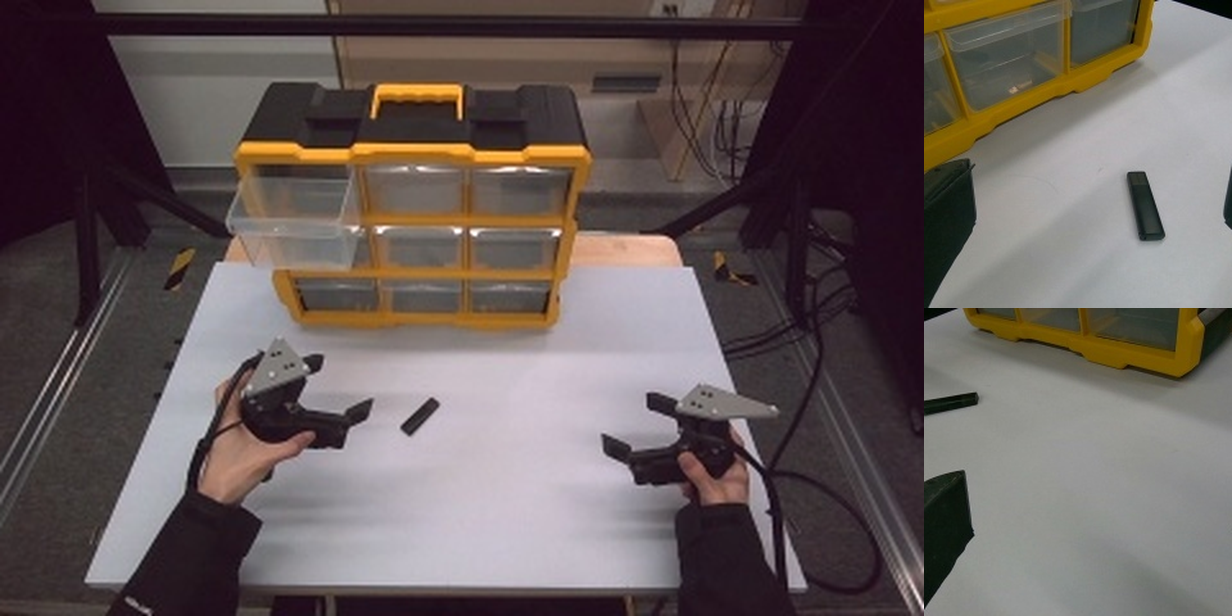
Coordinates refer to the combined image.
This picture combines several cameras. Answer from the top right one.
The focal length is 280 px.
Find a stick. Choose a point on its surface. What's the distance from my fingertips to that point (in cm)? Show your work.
Where the fingertips would meet: pixel (1094, 172), depth ~ 11.4 cm
Stick: pixel (1145, 205), depth ~ 21.4 cm
Forward = object depth - fingertip depth = 21.4 - 11.4 = 10.0 cm
Right of the fingertips ~ 4.7 cm
Down from the fingertips ~ 3.2 cm
Distance = sqrt(forward**2 + right**2 + down**2) = sqrt(10.0**2 + 4.7**2 + 3.2**2) = 11.5 cm
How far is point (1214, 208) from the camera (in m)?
0.22
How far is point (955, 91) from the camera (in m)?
0.23
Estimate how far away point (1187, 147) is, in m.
0.27
